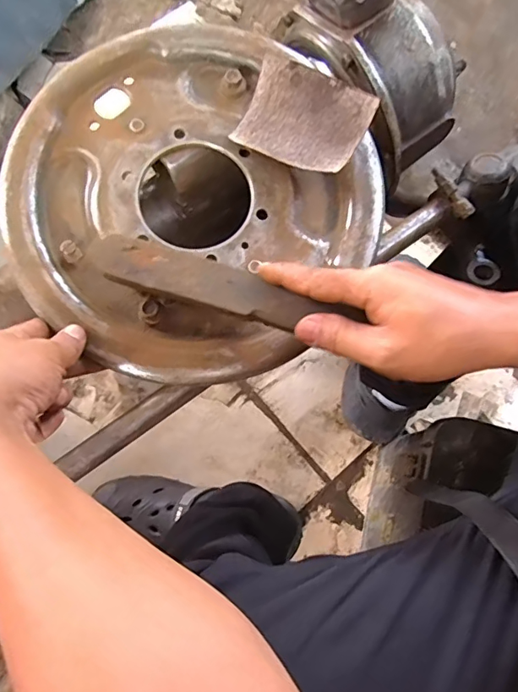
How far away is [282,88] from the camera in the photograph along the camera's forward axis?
0.41 metres

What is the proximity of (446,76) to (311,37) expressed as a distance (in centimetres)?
12.7

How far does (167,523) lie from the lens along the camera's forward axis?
0.60 m

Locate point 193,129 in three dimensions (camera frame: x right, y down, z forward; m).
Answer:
(-0.056, -0.182, 0.414)

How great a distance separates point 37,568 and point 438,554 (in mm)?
235

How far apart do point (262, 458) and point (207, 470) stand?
8.1 cm

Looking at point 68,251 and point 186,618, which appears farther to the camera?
point 68,251

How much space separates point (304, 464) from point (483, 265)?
0.38 meters

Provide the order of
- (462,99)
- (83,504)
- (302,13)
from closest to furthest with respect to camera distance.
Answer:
(83,504) < (302,13) < (462,99)

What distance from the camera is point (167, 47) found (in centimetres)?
41.7

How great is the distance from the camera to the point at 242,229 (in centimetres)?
39.8

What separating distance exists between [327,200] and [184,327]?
0.519ft

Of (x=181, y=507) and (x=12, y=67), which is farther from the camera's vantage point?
(x=12, y=67)

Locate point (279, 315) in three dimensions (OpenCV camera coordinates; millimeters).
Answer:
(14, -20, 330)

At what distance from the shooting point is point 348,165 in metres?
0.40

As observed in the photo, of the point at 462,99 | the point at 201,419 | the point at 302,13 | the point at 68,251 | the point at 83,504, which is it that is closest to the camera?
the point at 83,504

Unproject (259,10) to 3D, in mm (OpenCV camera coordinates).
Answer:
(1, -613, 910)

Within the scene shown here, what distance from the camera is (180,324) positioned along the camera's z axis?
0.38 meters

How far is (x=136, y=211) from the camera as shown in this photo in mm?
397

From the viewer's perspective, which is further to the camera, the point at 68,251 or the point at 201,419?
the point at 201,419

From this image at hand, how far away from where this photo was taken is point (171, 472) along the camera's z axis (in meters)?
0.68

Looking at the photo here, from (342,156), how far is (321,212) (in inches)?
1.79

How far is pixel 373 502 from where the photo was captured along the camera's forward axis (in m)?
0.67
